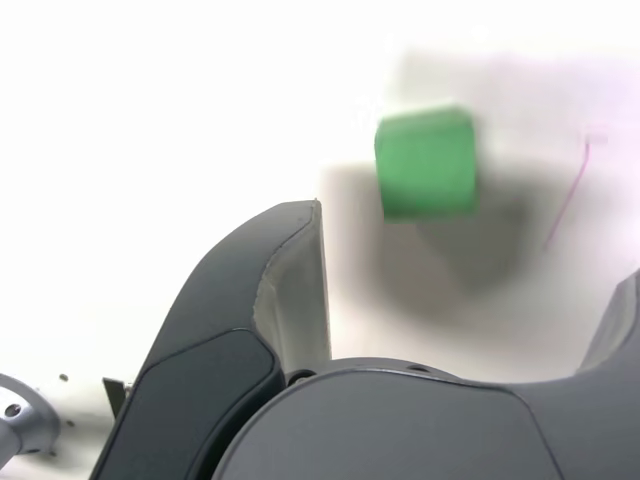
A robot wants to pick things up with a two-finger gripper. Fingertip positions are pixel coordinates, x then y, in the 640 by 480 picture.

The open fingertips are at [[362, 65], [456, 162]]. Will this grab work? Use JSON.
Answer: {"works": false, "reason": "finger_hits_object"}

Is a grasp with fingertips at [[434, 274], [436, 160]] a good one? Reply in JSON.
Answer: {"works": false, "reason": "finger_hits_object"}

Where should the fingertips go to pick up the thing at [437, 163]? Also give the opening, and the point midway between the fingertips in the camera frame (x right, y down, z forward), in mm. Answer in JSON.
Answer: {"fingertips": [[358, 165], [490, 148]], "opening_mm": 63, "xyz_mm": [51, -41, 190]}

